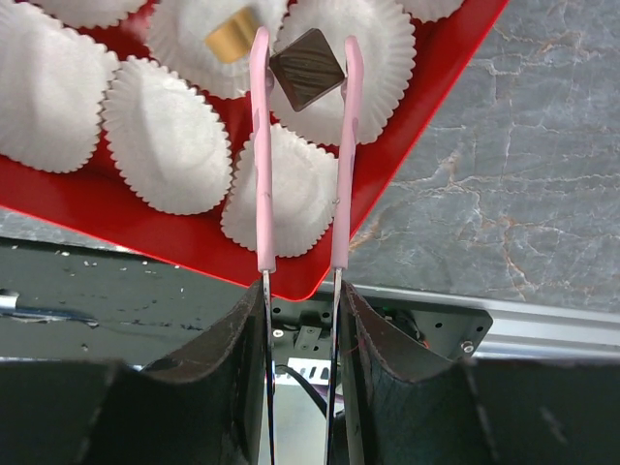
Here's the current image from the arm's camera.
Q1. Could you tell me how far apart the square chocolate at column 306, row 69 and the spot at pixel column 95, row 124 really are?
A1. 112 mm.

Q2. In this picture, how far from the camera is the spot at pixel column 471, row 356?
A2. 357 mm.

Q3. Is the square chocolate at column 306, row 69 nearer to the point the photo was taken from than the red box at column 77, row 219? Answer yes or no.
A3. Yes.

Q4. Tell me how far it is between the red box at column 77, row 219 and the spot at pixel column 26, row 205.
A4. 22 mm.

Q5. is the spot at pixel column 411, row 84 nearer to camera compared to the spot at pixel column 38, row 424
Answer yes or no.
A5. No.

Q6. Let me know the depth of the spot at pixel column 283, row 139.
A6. 224 mm.

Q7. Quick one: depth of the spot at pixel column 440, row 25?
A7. 196 mm.

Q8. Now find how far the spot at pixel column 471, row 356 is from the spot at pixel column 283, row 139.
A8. 276 mm.

